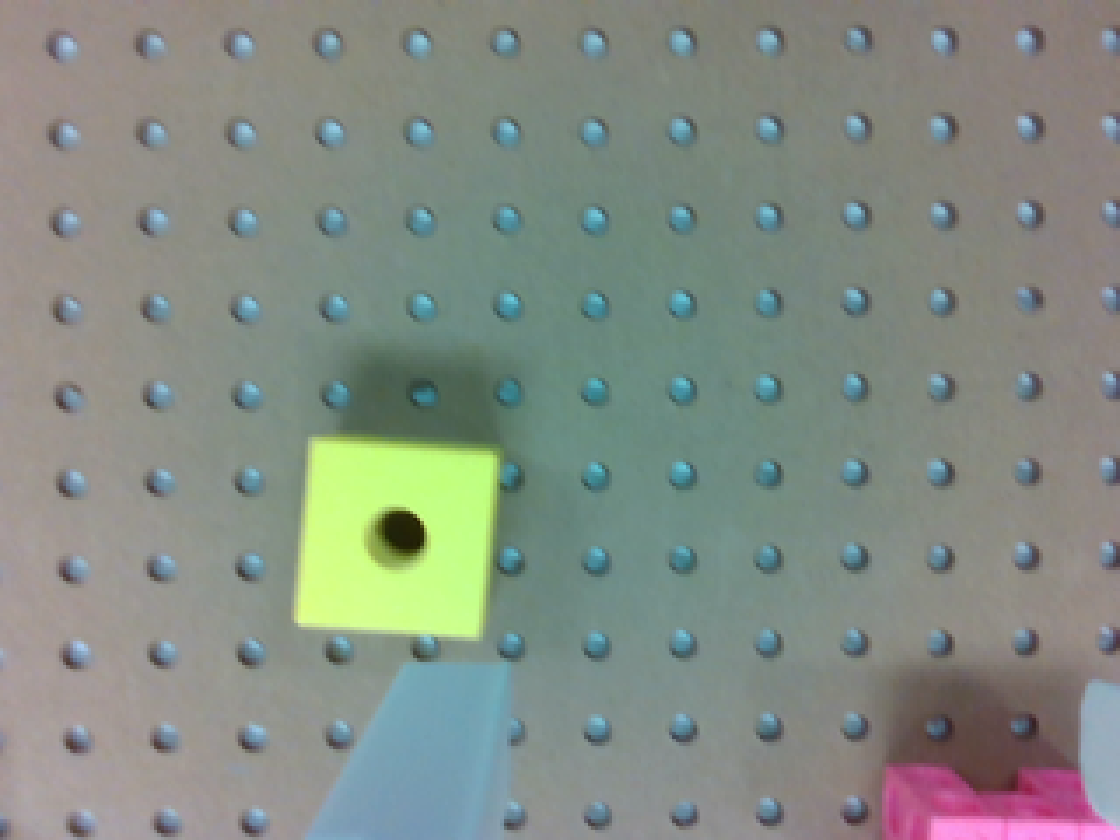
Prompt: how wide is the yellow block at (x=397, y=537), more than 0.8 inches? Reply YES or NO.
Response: YES

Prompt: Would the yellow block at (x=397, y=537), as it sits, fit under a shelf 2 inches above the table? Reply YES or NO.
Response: YES

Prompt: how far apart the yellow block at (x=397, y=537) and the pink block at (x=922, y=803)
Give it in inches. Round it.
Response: about 6 inches

